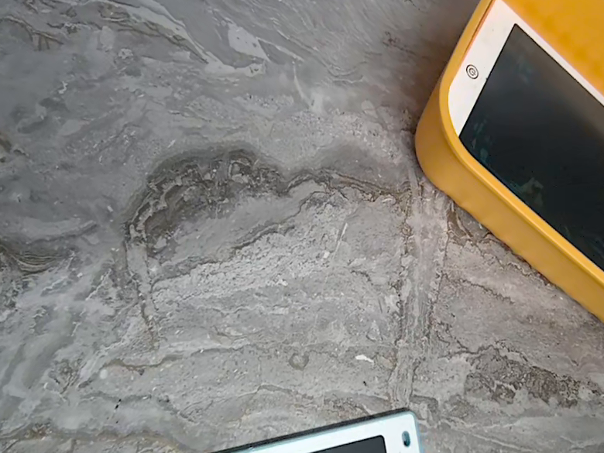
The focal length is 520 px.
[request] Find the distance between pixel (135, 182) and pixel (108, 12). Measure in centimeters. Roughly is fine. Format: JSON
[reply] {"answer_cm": 10}
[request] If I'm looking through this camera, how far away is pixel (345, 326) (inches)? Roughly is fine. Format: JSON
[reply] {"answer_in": 15}
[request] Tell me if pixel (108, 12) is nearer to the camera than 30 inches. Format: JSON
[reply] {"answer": true}
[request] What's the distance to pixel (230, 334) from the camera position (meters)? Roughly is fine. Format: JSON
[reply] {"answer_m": 0.35}
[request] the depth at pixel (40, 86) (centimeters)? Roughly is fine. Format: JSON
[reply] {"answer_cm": 34}
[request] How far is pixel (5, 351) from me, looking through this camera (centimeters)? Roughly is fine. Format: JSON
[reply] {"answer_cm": 31}
